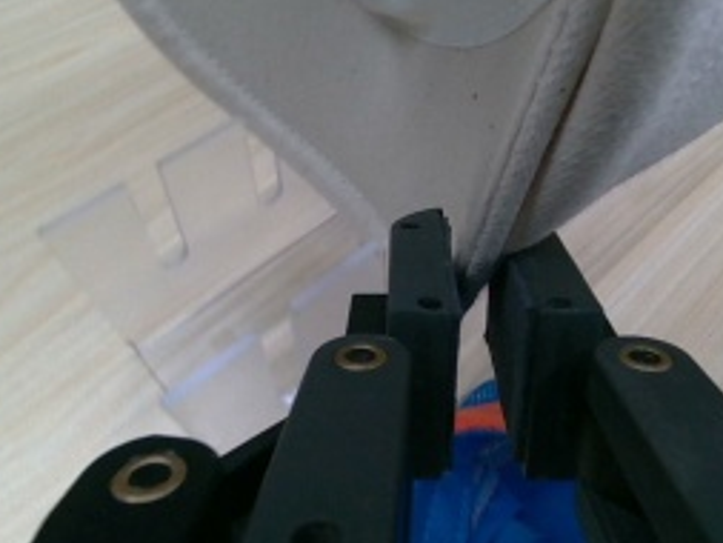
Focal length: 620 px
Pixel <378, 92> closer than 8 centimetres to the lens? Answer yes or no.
No.
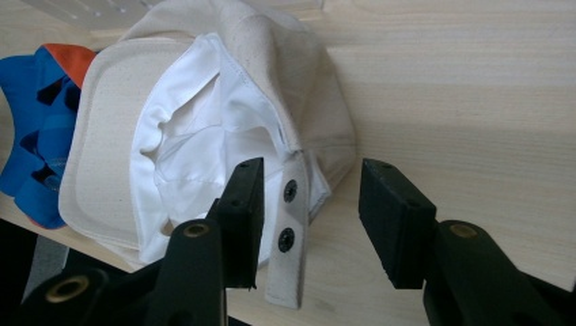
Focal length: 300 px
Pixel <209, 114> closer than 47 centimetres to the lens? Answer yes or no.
Yes.
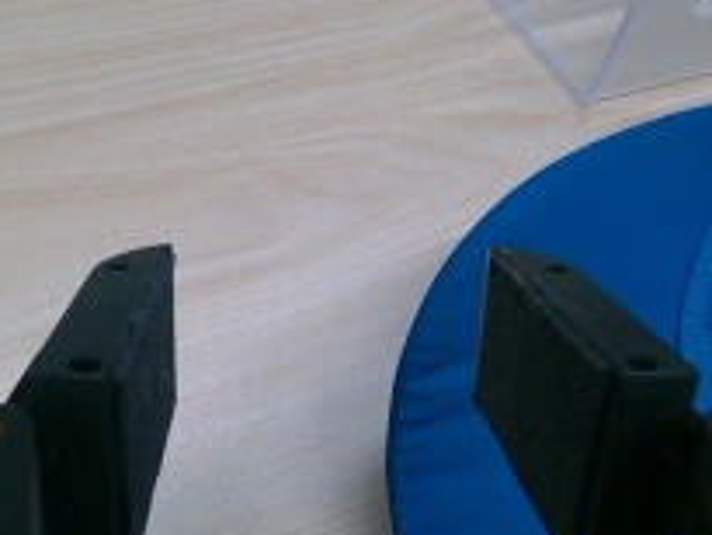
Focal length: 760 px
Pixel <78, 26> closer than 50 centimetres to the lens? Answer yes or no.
Yes.
